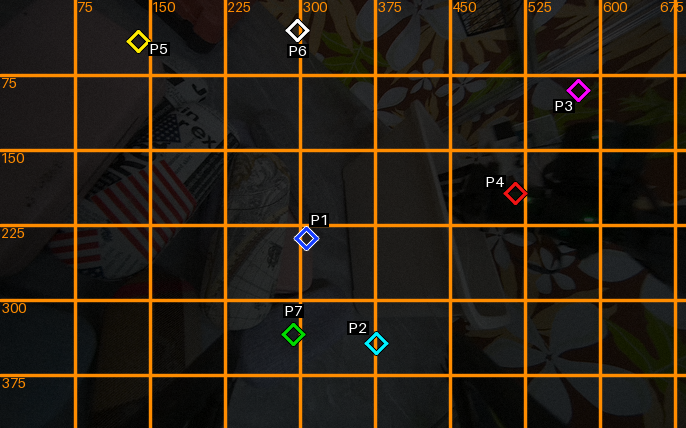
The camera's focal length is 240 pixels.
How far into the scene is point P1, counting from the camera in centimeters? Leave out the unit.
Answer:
30.7
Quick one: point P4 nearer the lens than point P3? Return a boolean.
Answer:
True
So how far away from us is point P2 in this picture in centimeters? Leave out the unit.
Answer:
39.2
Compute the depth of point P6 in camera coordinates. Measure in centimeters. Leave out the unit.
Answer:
53.6
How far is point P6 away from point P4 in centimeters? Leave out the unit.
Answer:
53.3
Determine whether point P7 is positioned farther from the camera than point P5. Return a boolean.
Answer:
True
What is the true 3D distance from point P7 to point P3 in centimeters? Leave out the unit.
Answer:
86.0
